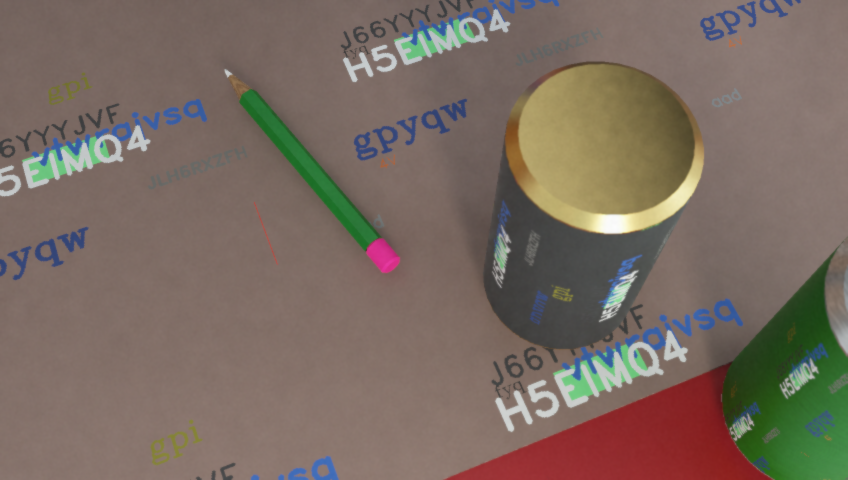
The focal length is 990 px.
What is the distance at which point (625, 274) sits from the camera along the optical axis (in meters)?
0.349

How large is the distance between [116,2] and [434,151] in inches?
7.15

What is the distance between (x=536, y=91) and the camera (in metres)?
0.331

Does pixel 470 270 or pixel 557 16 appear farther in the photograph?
pixel 557 16

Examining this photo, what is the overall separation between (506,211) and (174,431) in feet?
0.553

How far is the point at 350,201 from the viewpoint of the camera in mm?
444

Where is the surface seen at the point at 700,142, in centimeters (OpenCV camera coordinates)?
(9.2, -3.2, 32.7)

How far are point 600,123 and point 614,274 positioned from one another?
2.16 inches

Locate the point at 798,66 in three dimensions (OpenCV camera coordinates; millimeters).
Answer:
(184, -85, 485)

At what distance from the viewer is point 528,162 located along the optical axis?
0.320 meters

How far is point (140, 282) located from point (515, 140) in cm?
19.5

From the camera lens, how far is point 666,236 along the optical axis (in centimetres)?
33.9

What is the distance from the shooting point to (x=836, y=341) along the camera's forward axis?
300mm

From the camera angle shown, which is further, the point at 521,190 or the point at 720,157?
the point at 720,157

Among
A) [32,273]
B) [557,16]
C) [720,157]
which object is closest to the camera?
[32,273]

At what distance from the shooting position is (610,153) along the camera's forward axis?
1.054 feet

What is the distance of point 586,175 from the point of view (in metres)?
0.318

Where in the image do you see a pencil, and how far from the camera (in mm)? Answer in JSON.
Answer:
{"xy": [315, 176], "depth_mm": 445}
